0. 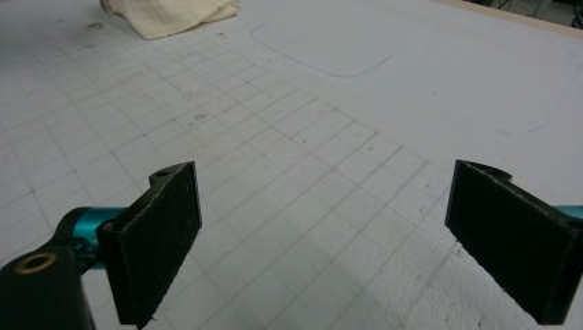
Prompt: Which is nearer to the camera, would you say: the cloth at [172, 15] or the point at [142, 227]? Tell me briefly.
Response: the point at [142, 227]

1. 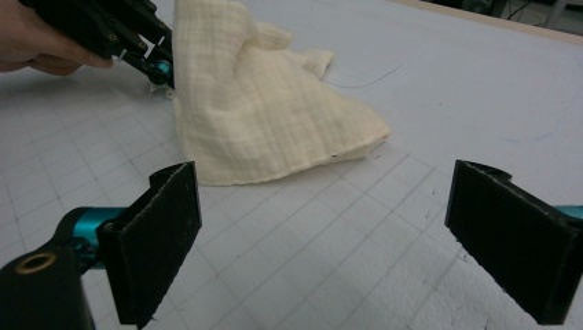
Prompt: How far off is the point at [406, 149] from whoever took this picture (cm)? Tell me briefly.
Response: 21 cm, roughly.

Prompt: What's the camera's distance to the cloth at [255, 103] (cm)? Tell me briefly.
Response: It's about 20 cm away.

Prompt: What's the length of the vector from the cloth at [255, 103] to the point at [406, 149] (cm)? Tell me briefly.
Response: Best guess: 11 cm.

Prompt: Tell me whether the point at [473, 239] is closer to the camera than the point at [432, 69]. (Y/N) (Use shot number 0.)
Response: Y.

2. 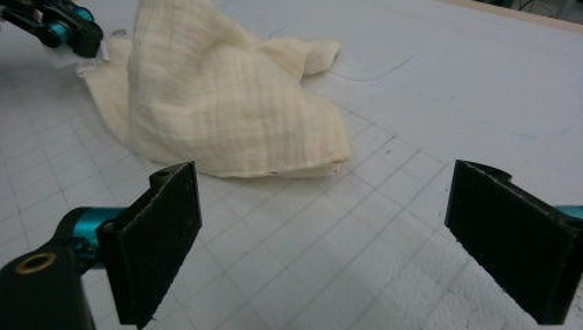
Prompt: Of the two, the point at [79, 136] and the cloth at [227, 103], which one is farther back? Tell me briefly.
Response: the point at [79, 136]

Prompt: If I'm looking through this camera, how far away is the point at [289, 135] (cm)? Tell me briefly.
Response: Depth: 17 cm.

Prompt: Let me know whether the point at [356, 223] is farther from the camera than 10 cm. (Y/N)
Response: Y.

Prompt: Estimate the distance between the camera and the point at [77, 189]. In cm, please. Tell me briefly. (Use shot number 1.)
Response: That's 20 cm.

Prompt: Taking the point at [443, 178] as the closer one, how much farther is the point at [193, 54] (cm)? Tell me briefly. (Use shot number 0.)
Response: Around 11 cm deeper.

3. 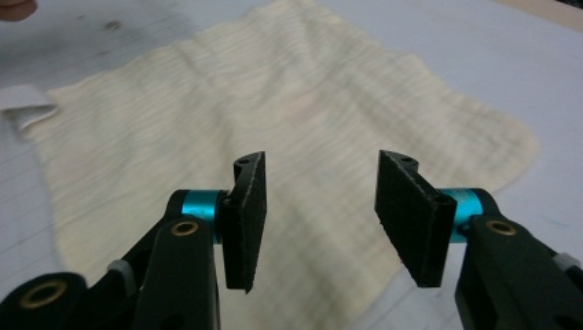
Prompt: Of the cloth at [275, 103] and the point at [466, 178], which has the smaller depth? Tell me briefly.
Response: The point at [466, 178].

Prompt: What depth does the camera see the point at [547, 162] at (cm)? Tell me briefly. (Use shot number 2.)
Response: Somewhere near 19 cm.

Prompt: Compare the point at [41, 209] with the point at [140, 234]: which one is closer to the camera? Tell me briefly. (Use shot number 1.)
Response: The point at [140, 234] is the nearer one.

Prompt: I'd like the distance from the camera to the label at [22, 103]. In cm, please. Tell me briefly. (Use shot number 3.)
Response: It's roughly 26 cm from the lens.

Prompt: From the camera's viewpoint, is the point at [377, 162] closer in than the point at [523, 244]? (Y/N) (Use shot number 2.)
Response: N.

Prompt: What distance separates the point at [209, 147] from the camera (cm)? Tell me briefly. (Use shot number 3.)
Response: Estimated at 21 cm.

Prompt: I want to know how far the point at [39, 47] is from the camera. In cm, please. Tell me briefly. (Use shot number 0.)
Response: The depth is 31 cm.

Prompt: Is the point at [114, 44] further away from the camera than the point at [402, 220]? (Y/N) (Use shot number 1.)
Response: Y.

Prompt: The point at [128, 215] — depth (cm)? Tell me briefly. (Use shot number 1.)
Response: That's 7 cm.

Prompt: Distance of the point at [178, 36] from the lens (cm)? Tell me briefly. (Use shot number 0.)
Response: The depth is 32 cm.

